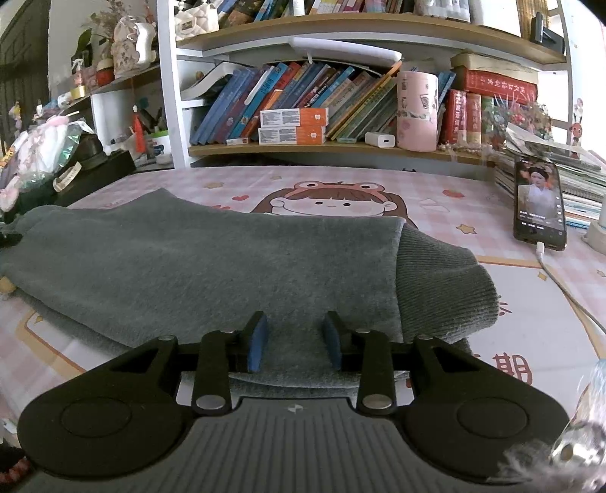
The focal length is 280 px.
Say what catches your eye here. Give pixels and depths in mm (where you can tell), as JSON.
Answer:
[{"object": "pink cartoon table mat", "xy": [530, 322], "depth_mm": 153}, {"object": "phone", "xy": [540, 205]}, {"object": "grey fleece garment", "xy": [197, 266]}, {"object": "bookshelf", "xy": [353, 149], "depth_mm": 547}]

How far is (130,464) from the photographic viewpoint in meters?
0.033

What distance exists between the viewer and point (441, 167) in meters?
0.515

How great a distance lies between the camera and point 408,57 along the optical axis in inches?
21.22

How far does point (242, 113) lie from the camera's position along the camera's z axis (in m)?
0.632

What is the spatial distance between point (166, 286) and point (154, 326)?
0.030 meters

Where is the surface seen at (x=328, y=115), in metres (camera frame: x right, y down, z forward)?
(0.081, -0.307, 0.583)

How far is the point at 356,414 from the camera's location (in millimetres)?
52

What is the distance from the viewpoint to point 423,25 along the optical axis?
38.5cm

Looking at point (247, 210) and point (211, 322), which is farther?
point (247, 210)

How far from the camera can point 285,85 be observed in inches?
22.70

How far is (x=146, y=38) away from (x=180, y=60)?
0.124 metres

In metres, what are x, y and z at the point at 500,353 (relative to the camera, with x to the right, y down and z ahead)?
(0.134, 0.065, 0.138)

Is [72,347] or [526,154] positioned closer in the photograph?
[72,347]

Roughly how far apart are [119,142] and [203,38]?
1.529 ft

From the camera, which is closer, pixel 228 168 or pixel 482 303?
pixel 482 303

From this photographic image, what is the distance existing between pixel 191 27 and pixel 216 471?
0.748 meters

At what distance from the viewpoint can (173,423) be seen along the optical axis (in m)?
0.046
